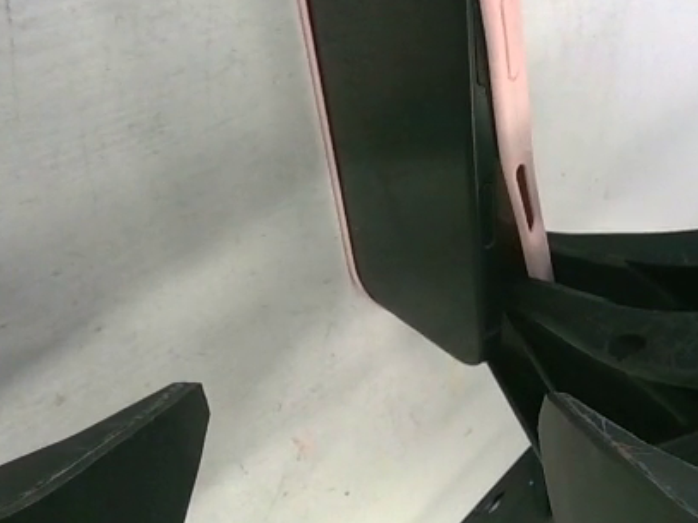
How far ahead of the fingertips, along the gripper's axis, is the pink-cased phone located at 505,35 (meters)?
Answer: Something like 0.068 m.
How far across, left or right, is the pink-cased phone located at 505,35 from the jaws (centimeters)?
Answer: Estimate: 3.0 cm right.
